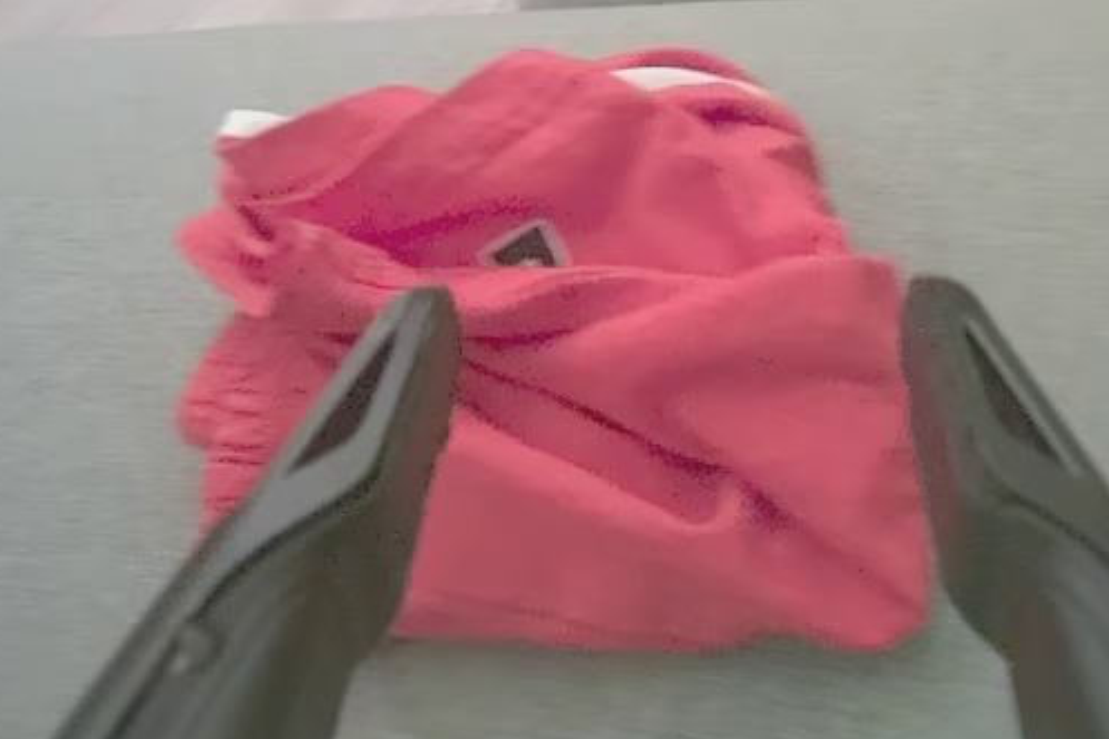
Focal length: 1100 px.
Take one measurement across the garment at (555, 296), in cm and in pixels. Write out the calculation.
Actual size ≈ 12.9 cm
Opposite edges: (555, 54), (555, 644)
Size in the image = 644 - 54 = 590 px
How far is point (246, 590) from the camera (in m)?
0.07
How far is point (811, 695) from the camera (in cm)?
20.1
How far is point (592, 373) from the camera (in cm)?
20.9
